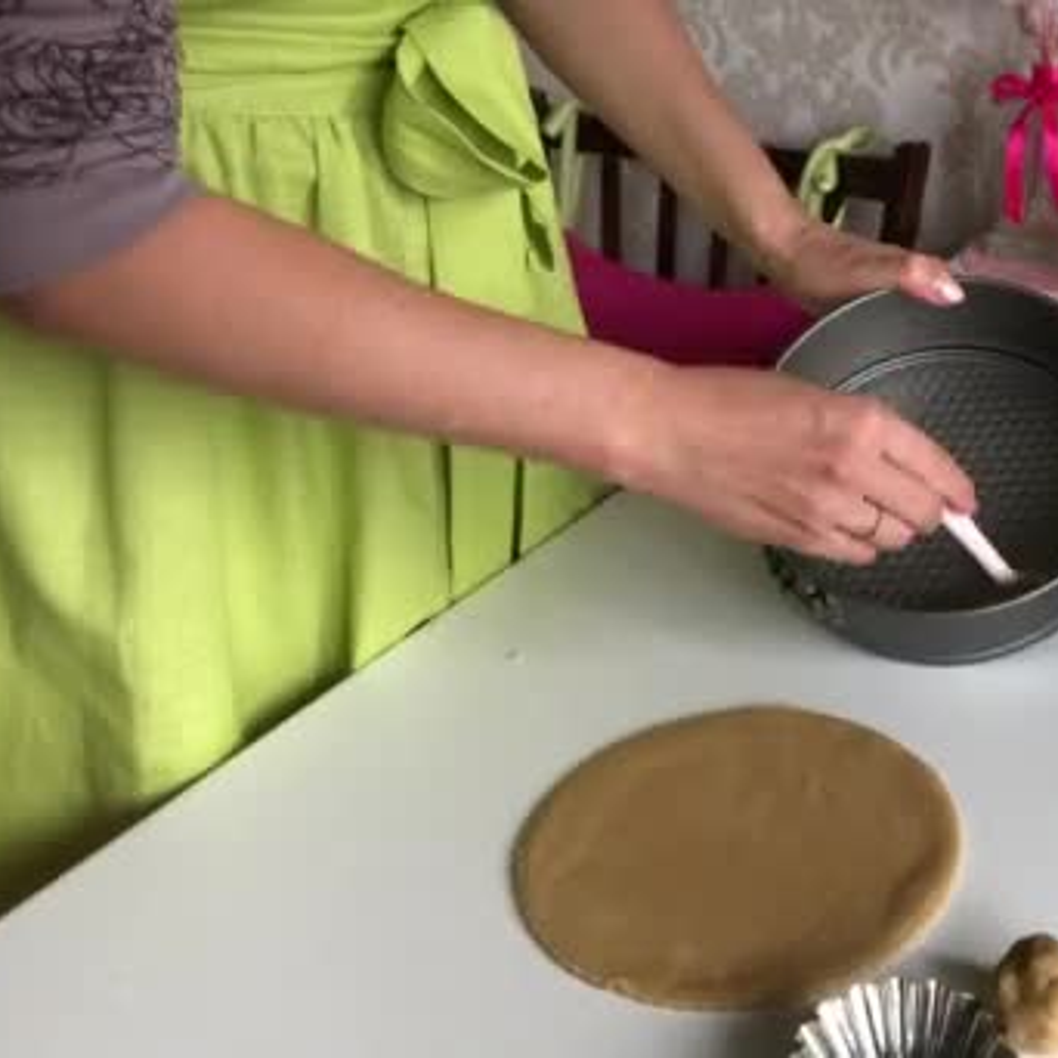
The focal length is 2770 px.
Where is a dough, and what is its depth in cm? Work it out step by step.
Pixel: (737, 861)
Edges: (515, 889), (960, 833)
Apparent span = √((960 - 515)² + (889 - 833)²) = 449 px
True span ≈ 24.9 cm
Distance = focal length · true span / apparent span = 2770 · 24.9 / 449 = 153.6 cm
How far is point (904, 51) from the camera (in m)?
2.26
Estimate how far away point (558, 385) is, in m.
1.49
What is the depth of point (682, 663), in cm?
169.1
